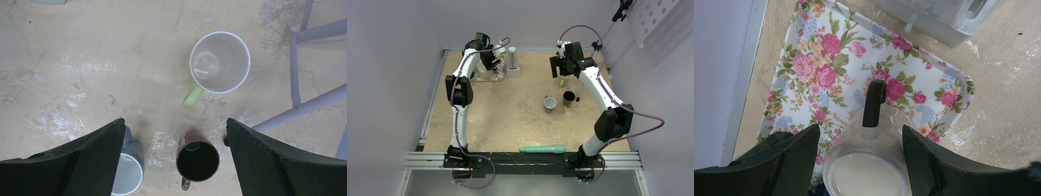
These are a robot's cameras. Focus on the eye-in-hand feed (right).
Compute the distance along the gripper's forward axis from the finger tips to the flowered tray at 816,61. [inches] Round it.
4 in ahead.
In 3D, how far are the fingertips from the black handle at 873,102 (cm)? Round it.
My estimate: 3 cm.
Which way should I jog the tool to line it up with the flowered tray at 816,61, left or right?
From what I can see, left.
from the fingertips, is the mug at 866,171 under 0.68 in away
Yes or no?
No
